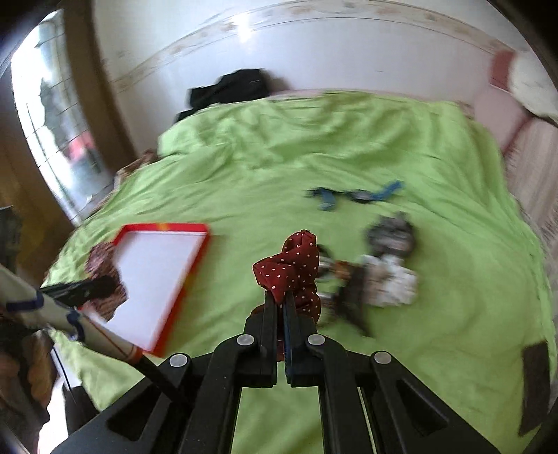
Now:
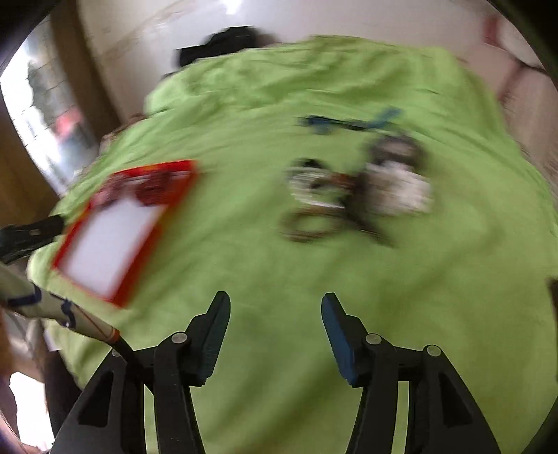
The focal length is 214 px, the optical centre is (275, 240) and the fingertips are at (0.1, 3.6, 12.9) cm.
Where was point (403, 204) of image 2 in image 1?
[391, 299]
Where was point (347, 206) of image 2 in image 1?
[341, 297]
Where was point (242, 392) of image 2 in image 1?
[252, 439]
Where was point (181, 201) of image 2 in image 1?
[198, 271]
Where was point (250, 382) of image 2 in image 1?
[259, 433]
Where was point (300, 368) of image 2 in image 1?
[297, 426]
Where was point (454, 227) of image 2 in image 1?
[435, 316]
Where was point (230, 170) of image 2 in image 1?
[241, 244]
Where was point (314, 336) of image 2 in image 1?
[308, 406]
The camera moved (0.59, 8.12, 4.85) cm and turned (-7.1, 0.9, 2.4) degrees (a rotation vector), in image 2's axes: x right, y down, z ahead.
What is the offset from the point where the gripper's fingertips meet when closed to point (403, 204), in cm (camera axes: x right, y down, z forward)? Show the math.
In image 1: (391, 299)
Lens distortion: too large to triangulate
Estimated depth ≈ 21.7 cm
Right of the camera ≈ 15.1 cm
Down from the camera ≈ -4.2 cm
From the fingertips = (right, down, depth) - fingertips = (15.1, -4.2, 21.7) - (0.1, 3.6, 12.9) = (15.0, -7.8, 8.8) cm
Would the fingertips close on that exact spot? no
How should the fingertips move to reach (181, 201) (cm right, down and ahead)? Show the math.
In image 1: (198, 271)
Lens distortion: too large to triangulate
Estimated depth ≈ 30.4 cm
Right of the camera ≈ -14.6 cm
Down from the camera ≈ -6.0 cm
From the fingertips = (right, down, depth) - fingertips = (-14.6, -6.0, 30.4) - (0.1, 3.6, 12.9) = (-14.7, -9.6, 17.5) cm
Would the fingertips close on that exact spot? no
